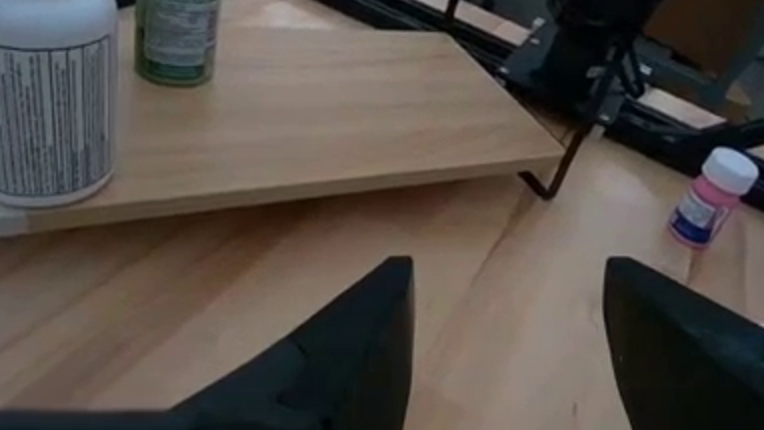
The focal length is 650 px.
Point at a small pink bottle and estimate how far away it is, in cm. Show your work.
Pixel: (727, 179)
Edge pixels: (682, 242), (741, 154)
Apparent span = √((741 - 682)² + (242 - 154)²) = 106 px
True span ≈ 8.4 cm
Distance = focal length × true span / apparent span = 650 × 8.4 / 106 = 51.5 cm
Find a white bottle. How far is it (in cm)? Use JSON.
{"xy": [25, 5], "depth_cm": 24.7}
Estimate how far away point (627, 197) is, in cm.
56.0
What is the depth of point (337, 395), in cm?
6.2
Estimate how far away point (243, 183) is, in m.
0.36
